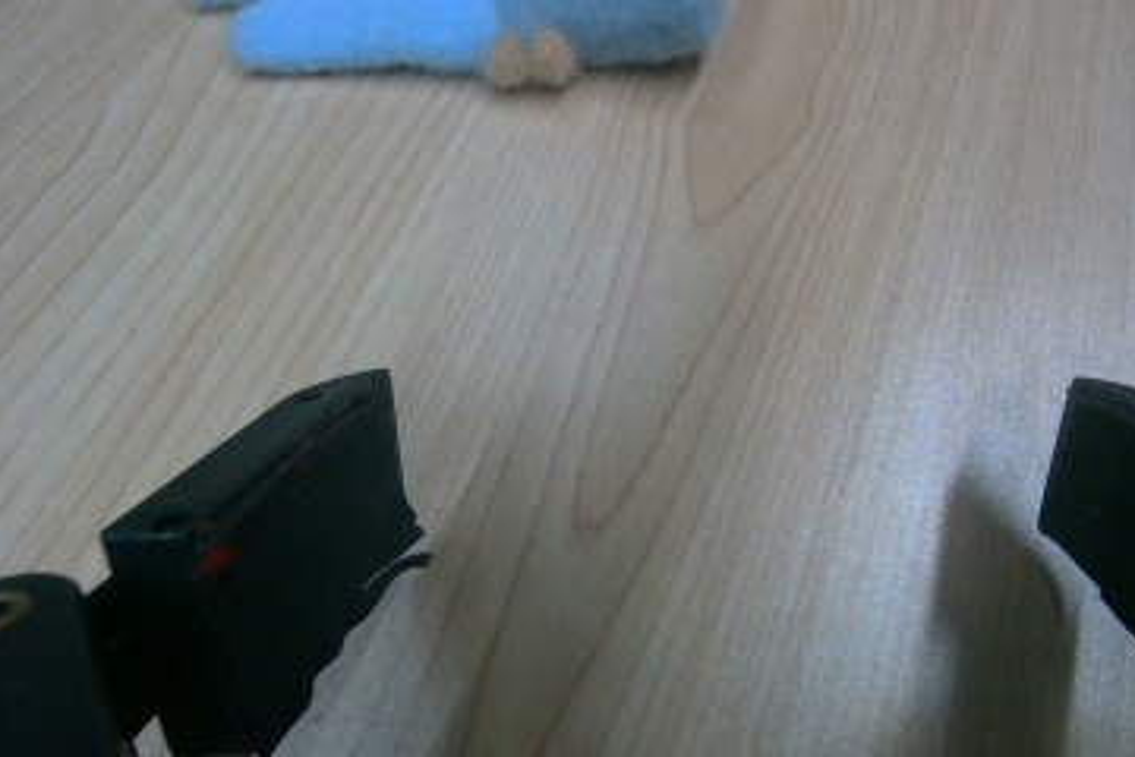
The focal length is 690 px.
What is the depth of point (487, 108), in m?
0.140
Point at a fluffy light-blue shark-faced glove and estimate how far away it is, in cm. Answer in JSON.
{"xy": [512, 39], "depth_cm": 13.5}
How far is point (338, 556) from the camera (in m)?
0.076
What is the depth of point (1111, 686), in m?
0.092
